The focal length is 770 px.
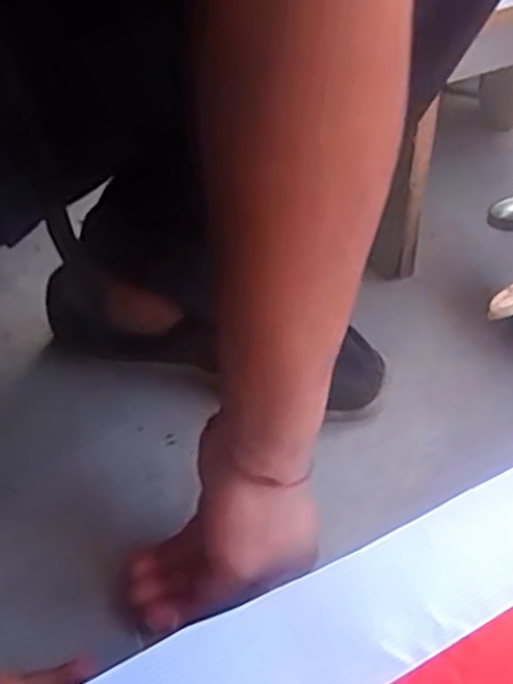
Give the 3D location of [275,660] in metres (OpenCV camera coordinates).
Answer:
(0.010, 0.163, 0.385)

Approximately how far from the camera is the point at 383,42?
284 millimetres

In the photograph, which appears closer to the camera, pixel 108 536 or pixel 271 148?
pixel 271 148

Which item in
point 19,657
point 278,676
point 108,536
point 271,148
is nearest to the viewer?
point 271,148

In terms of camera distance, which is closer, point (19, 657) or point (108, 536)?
point (19, 657)

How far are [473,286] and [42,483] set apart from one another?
39.3 cm

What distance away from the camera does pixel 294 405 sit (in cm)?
37.3

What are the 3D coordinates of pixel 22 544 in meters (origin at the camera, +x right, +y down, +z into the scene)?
(-0.150, 0.132, 0.514)

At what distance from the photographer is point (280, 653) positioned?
1.268 feet

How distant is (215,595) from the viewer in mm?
432

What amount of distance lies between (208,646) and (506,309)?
29.4cm

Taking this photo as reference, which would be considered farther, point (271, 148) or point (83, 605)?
point (83, 605)

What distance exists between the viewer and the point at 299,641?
39.1 centimetres

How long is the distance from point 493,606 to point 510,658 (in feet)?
0.099

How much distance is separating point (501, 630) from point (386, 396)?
0.227m

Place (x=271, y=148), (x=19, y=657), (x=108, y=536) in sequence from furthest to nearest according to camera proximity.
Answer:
(x=108, y=536), (x=19, y=657), (x=271, y=148)

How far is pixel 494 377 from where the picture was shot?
0.599 metres

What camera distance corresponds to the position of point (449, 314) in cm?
65.3

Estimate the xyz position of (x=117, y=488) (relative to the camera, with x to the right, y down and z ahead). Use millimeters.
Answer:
(-94, 102, 544)

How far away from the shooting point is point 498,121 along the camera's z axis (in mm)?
830

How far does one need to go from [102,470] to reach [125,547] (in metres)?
0.066

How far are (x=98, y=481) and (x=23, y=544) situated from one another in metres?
0.063

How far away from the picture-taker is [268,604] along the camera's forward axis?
405mm
